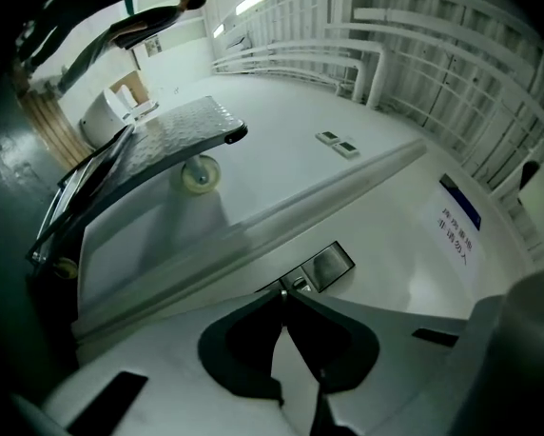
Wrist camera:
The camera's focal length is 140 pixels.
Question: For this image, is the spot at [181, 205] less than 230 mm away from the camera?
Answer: No

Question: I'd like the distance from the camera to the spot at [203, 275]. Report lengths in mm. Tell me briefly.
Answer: 298 mm from the camera.

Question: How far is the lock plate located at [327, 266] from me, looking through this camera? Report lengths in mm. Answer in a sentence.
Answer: The lock plate located at [327, 266] sits about 273 mm away.

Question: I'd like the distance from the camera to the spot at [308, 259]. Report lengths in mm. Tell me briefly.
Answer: Roughly 288 mm from the viewpoint.

